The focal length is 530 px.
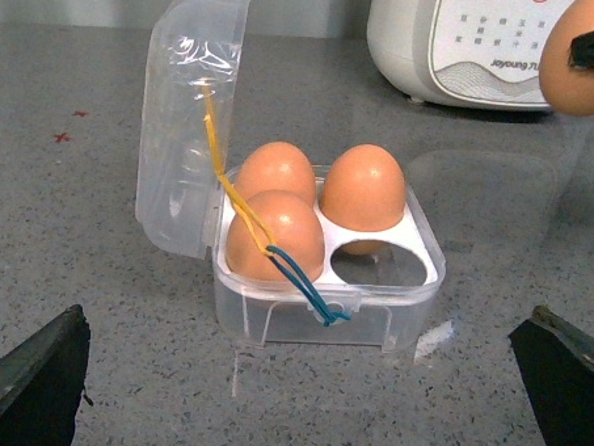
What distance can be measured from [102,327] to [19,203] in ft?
0.413

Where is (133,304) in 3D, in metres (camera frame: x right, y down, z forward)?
(-0.078, 0.039, 0.244)

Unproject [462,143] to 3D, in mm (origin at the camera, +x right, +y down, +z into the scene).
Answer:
(136, -65, 442)

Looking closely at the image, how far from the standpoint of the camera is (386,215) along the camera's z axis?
0.256 metres

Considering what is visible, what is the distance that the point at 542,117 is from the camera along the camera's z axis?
1.672ft

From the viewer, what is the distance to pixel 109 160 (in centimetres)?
36.2

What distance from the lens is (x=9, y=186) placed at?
0.321 meters

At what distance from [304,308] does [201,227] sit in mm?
54

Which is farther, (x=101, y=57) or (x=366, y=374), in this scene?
(x=101, y=57)

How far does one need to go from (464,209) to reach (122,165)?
0.234 meters

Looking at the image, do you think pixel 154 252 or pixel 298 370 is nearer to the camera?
pixel 298 370

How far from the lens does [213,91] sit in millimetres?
163

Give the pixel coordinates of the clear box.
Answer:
(328, 291)

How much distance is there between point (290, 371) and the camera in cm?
22.2

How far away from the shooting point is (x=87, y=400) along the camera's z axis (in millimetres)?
197

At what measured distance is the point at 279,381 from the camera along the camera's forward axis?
218 millimetres

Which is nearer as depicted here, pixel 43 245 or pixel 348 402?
pixel 348 402

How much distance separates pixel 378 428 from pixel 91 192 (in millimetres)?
225
